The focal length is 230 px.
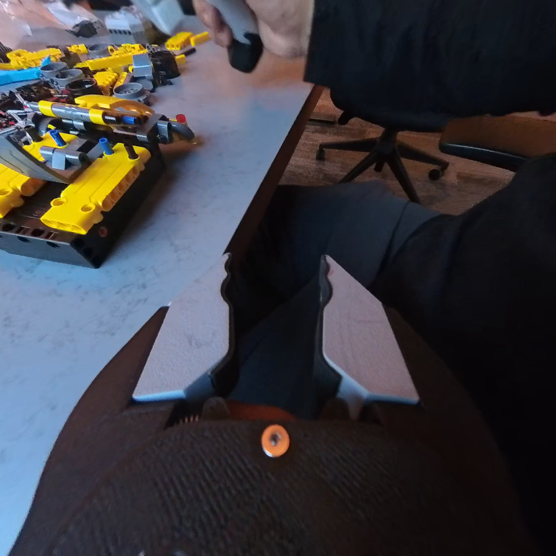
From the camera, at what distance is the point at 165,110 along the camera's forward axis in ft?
0.83

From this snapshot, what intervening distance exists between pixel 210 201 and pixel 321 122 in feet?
5.54

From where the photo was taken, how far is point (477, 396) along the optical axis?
109mm

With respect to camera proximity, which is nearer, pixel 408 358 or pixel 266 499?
pixel 266 499

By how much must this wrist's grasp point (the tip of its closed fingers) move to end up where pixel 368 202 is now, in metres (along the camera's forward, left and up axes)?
(0.152, -0.118, 0.083)

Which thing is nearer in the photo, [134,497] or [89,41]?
[134,497]

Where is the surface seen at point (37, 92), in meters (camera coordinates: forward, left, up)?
(0.265, 0.273, 0.211)

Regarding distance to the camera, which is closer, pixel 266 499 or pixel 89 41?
pixel 266 499

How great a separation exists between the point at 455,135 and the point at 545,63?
4.57 inches

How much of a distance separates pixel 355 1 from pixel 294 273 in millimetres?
256

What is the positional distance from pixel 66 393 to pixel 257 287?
0.605 ft

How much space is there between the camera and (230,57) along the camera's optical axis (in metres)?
0.25

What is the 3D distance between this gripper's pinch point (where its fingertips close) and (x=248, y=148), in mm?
121

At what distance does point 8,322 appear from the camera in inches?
4.93

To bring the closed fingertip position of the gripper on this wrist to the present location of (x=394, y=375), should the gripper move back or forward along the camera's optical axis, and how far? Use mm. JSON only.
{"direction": "back", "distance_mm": 85}

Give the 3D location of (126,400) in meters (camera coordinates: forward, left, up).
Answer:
(0.061, 0.040, -0.032)

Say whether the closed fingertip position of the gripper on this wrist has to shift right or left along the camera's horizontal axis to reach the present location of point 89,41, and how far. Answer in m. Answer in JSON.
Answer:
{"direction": "left", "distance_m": 0.311}

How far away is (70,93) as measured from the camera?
0.24 meters

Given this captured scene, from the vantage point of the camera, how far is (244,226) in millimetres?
168

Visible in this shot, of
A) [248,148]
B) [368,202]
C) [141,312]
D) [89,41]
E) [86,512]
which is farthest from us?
[89,41]

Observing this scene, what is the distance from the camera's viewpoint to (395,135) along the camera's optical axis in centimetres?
94.4

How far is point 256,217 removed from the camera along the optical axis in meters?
0.18

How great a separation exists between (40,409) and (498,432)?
0.650 feet

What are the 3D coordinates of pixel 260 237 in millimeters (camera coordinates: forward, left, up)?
(316, 24, 55)

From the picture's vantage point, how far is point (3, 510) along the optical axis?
86 mm

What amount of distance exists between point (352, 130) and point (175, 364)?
1.75m

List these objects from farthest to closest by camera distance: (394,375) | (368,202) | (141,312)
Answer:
(368,202), (141,312), (394,375)
